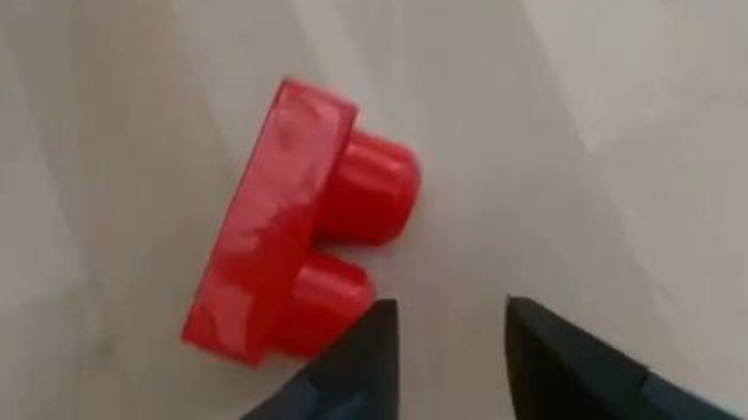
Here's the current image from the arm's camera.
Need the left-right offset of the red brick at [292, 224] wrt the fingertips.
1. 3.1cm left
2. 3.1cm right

1

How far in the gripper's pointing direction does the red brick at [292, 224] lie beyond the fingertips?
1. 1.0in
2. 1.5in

1

